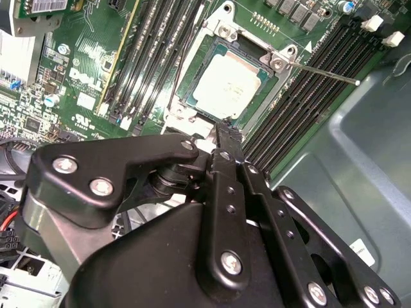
Out of the thin locking lever at 320,72 and pixel 290,15, which is closer in? Return JSON.
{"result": "thin locking lever at 320,72"}

I'd like the distance from the camera to pixel 364,219. Measure in cm. Return JSON.
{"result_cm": 15.0}

From the camera's point of view, is pixel 222,197 or pixel 330,166 farther away? Return JSON.
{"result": "pixel 330,166"}

the depth at the cpu at 228,83 (cm)? Return JSON.
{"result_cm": 19.3}

Which has the larger depth value, pixel 229,253 or pixel 356,11? Return JSON.
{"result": "pixel 356,11"}

camera to pixel 37,134 distance pls
Measure in cm. Return JSON.
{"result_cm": 22.8}

How long would a straight line from the thin locking lever at 320,72 to the cpu at 228,83 be (cm)? Return JSON.
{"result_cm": 6.7}

